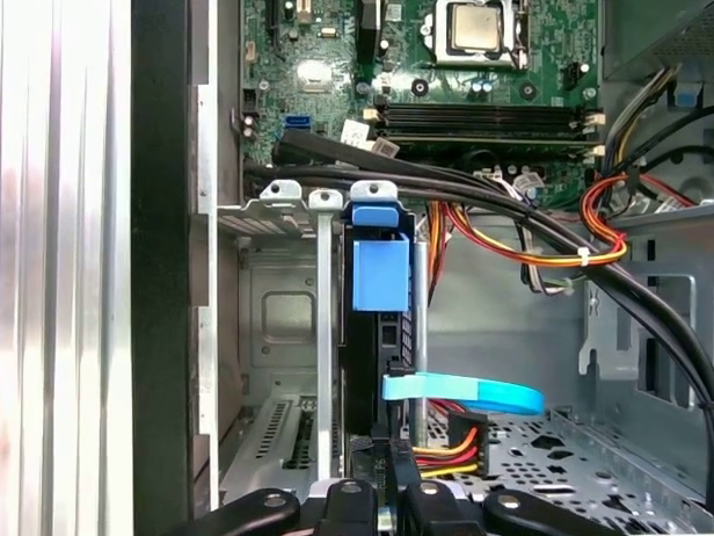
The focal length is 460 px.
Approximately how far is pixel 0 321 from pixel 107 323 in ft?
0.245

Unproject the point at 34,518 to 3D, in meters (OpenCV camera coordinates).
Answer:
(-0.232, 0.179, 0.320)

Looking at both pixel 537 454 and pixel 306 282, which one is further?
pixel 306 282

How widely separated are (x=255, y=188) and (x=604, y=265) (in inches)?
8.23

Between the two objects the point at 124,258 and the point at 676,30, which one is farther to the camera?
the point at 124,258

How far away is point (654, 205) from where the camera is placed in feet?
1.022

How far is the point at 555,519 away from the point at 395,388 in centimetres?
7.4

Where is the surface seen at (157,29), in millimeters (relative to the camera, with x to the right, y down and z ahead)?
(-66, -78, 150)

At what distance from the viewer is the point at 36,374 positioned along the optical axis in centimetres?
31.9

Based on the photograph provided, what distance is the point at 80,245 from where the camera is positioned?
320 mm

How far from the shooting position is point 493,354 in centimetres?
33.2

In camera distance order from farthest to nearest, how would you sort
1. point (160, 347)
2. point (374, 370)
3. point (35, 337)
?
1. point (35, 337)
2. point (374, 370)
3. point (160, 347)

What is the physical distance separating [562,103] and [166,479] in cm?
32.3

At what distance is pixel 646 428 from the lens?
27.1 cm

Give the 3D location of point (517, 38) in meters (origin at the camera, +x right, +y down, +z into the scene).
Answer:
(0.109, -0.156, 0.313)

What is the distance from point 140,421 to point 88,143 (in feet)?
0.818

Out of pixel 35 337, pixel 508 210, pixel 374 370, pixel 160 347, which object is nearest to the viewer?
pixel 160 347

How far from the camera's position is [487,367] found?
1.088ft

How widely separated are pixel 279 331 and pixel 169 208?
18.4 centimetres

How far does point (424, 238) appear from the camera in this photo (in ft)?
0.882

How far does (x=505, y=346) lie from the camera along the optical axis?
333 mm

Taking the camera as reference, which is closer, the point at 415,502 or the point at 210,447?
the point at 415,502

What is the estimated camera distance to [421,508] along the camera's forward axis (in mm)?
97
